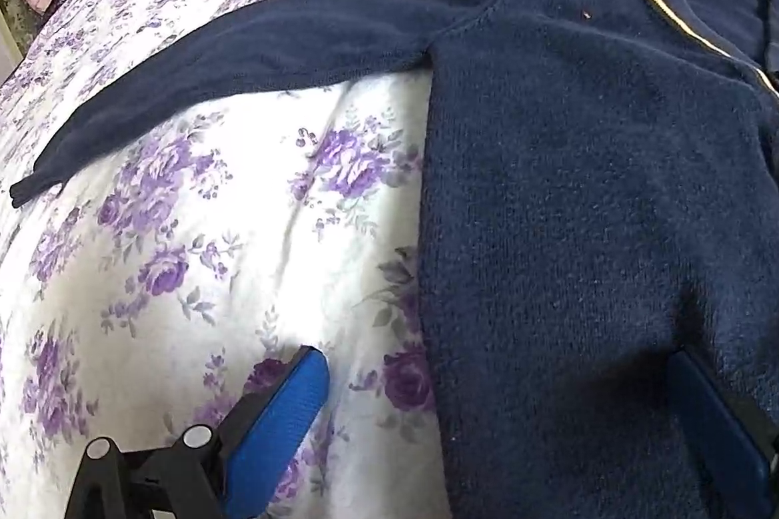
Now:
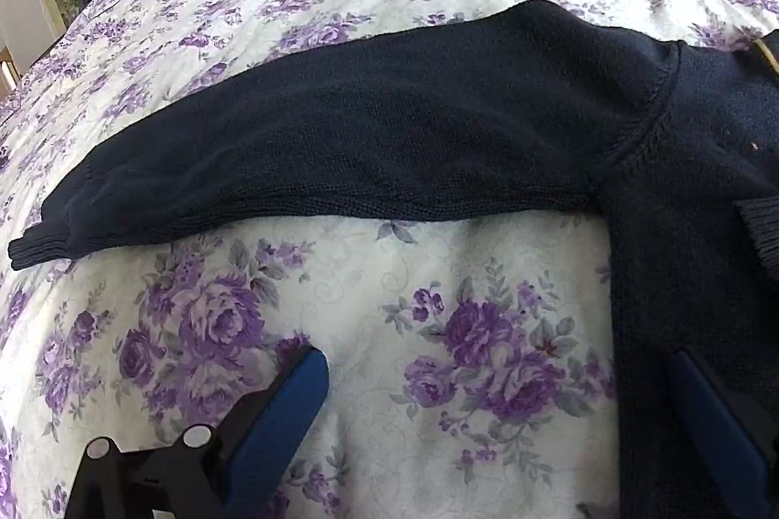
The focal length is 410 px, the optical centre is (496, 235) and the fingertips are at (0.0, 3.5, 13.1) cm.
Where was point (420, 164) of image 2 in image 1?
[307, 53]
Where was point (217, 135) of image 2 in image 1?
[171, 71]
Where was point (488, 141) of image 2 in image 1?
[356, 35]
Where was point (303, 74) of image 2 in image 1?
[232, 22]
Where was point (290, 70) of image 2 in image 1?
[223, 22]
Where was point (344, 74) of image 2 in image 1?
[260, 16]
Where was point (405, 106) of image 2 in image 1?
[300, 25]
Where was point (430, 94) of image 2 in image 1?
[318, 15]
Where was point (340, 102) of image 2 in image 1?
[255, 30]
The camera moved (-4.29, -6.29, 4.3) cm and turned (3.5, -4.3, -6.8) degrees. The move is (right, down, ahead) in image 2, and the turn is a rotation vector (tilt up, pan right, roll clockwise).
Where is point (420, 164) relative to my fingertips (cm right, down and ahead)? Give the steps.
In image 1: (307, 53)
Lens distortion: too large to triangulate
Estimated depth ~ 13.7 cm
Right of the camera = (x - centre x) * depth / focal length = (420 - 496) * 13.7 / 410 = -2.5 cm
Down from the camera = (y - centre y) * depth / focal length = (164 - 235) * 13.7 / 410 = -2.4 cm
Offset = (right, down, depth) - fingertips = (-2.5, -2.4, 13.7) - (0.0, 3.5, 13.1) = (-2.5, -5.9, 0.6) cm
Would the fingertips close on that exact spot? no
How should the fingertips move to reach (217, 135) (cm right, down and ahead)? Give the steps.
In image 1: (171, 71)
Lens distortion: too large to triangulate
Estimated depth ~ 14.0 cm
Right of the camera ~ -11.8 cm
Down from the camera ~ -4.2 cm
Offset = (right, down, depth) - fingertips = (-11.8, -4.2, 14.0) - (0.0, 3.5, 13.1) = (-11.8, -7.7, 0.9) cm
Would the fingertips close on that exact spot? no
